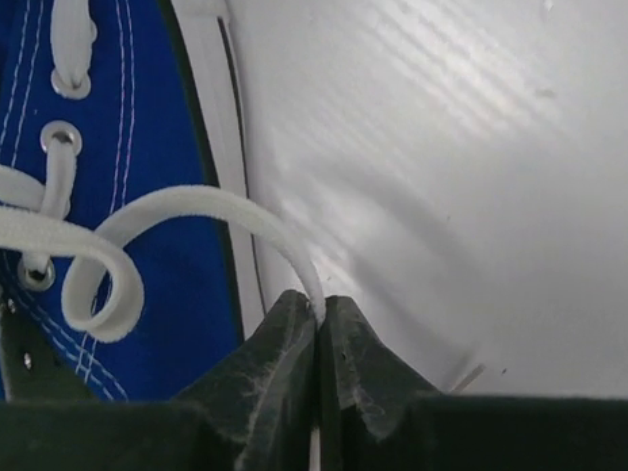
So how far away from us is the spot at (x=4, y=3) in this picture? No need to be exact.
15 centimeters
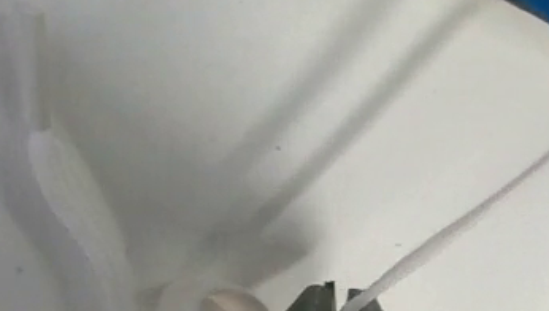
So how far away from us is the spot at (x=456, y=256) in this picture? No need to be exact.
20 centimeters
